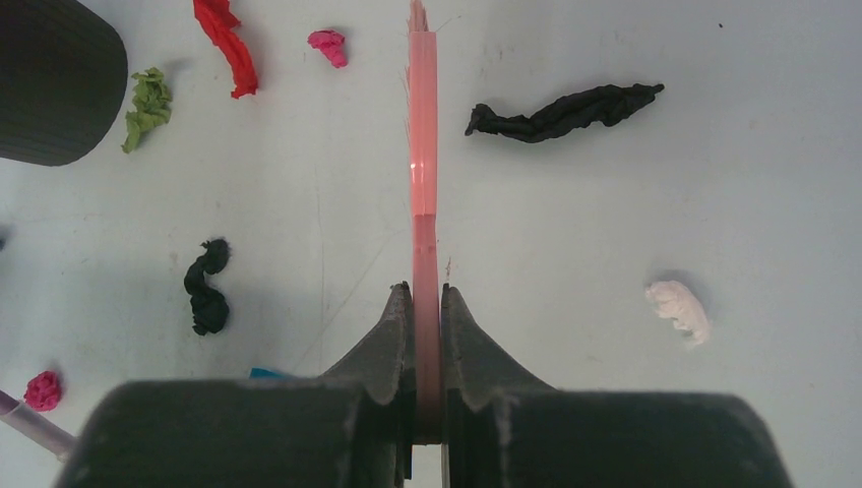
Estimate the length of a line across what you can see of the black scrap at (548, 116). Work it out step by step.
Real size ~ 13.6 cm
Edge pixels: (467, 129), (651, 102)
Size in the image = sqrt((651 - 467)**2 + (129 - 102)**2) = 186 px
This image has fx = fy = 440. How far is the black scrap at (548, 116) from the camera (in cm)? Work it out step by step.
Distance from the camera = focal length * real size / size in the image = 440 * 13.6 / 186 = 32.2 cm
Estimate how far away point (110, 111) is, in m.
0.475
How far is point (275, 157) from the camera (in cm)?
41.2
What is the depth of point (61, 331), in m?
0.464
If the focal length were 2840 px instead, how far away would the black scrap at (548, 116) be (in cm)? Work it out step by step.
Distance from the camera = focal length * real size / size in the image = 2840 * 13.6 / 186 = 207.7 cm
